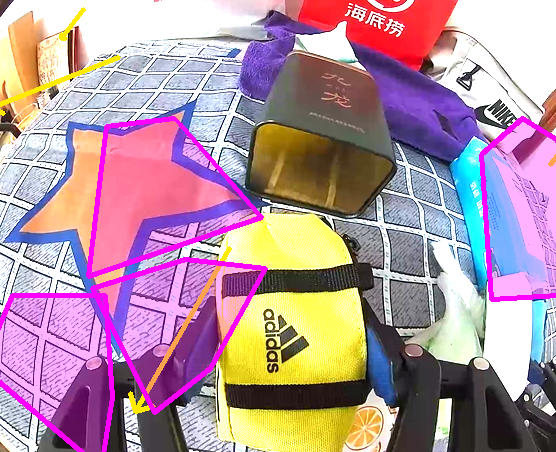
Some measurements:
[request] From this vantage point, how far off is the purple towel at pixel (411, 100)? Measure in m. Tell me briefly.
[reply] Maybe 0.305 metres.
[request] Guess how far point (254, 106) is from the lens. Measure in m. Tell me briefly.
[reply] Depth: 0.209 metres.
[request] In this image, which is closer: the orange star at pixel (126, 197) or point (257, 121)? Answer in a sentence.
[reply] Point (257, 121) is in front.
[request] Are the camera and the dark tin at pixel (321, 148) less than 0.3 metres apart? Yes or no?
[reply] Yes
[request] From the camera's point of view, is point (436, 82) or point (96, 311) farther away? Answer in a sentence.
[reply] Point (436, 82) is the farther one.
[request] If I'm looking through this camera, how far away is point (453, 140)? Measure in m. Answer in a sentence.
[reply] It's roughly 0.213 metres from the lens.
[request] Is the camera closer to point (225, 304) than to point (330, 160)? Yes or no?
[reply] Yes
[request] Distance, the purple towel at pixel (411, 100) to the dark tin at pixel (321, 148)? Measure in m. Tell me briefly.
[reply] About 0.301 metres.
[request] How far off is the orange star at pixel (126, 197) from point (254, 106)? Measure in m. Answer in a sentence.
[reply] It's about 0.138 metres.
